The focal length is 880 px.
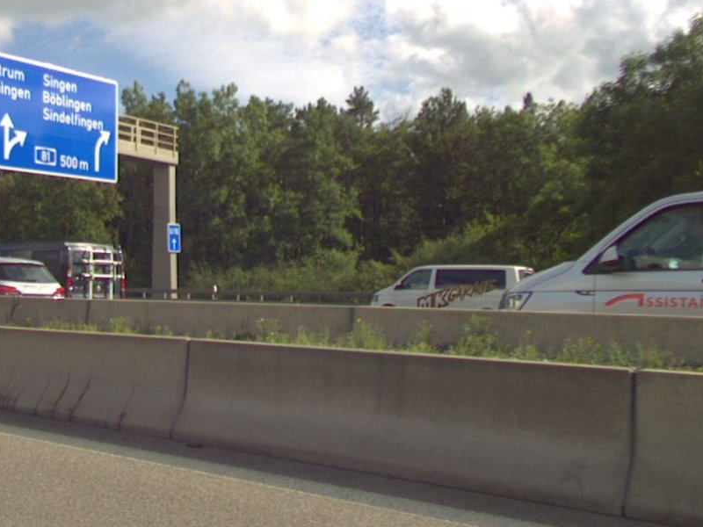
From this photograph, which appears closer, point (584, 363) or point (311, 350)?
point (584, 363)

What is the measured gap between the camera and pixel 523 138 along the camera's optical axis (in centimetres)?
6287

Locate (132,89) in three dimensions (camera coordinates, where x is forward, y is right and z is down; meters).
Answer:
(49.02, -12.59, -9.80)

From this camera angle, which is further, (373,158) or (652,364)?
(373,158)

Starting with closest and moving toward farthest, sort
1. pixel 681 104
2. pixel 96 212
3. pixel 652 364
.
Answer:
1. pixel 652 364
2. pixel 681 104
3. pixel 96 212

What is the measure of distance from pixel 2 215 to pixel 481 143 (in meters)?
33.7

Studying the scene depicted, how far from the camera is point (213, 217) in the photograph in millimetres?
47549

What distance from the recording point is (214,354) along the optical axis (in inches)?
281

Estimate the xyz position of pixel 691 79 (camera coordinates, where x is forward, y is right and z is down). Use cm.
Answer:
(3576, 1233, -671)

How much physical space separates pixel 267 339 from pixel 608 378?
11.2 feet

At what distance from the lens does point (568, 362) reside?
19.2 ft

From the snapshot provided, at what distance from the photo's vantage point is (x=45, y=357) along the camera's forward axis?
825cm

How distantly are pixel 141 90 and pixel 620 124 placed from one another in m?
26.8

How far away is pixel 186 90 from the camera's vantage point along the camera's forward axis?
4786cm

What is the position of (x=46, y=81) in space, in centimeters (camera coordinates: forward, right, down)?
(3330, -1212, -707)

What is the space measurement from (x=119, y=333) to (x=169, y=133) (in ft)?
108

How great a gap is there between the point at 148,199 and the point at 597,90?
24.3 metres

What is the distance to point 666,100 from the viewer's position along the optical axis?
3797cm

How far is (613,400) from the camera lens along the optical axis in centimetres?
568

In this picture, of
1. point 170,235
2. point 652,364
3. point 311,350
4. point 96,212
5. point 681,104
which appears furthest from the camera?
point 96,212

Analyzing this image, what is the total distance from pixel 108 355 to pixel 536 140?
58.5 meters

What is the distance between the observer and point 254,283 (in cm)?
4200

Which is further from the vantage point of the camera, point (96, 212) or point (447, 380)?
point (96, 212)
